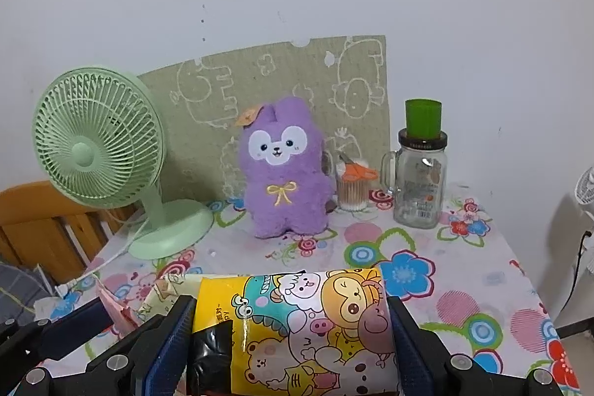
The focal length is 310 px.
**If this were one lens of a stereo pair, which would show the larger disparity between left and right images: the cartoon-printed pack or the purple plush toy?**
The cartoon-printed pack

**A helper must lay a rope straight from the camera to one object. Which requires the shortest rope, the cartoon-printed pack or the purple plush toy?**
The cartoon-printed pack

